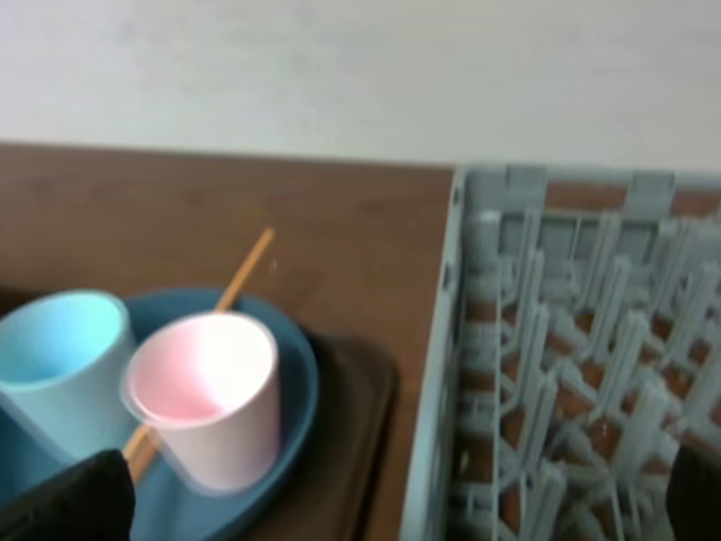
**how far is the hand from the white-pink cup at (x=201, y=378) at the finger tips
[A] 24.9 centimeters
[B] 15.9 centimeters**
[A]

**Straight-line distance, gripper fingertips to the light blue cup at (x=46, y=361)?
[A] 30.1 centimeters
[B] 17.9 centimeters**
[A]

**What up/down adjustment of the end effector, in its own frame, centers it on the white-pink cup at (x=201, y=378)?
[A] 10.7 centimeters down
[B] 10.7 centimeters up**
[A]

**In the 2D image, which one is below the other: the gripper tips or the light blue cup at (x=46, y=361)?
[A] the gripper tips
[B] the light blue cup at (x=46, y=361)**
[A]

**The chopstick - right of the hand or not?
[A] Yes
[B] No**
[B]

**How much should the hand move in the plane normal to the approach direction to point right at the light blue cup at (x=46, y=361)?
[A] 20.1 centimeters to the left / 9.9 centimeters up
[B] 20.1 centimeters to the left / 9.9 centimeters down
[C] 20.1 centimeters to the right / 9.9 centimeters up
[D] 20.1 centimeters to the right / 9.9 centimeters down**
[B]

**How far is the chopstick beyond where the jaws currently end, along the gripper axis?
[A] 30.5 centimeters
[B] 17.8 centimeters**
[B]

